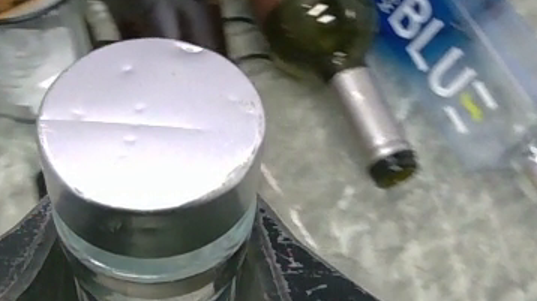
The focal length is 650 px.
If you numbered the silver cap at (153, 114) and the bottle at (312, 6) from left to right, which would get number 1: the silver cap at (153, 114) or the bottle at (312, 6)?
the silver cap
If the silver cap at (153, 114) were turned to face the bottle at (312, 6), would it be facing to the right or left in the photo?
right
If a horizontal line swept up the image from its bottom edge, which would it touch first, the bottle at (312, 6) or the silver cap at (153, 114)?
the silver cap
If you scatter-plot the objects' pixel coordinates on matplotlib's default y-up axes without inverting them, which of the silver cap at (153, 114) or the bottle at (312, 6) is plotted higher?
the silver cap
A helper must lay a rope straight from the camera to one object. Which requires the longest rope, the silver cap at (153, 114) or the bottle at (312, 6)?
the bottle
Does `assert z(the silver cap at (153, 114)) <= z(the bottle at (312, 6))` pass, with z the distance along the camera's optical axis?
yes
